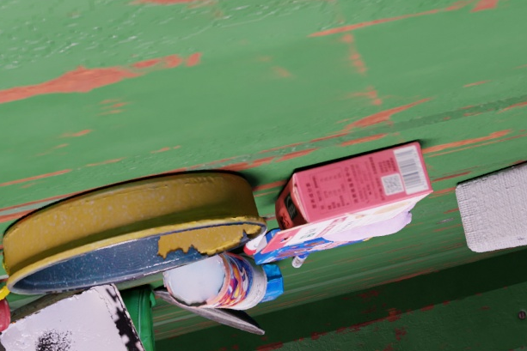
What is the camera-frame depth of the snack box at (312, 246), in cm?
93.2
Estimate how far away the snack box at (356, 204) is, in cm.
65.0
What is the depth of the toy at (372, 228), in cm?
83.2
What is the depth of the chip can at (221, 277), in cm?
91.5
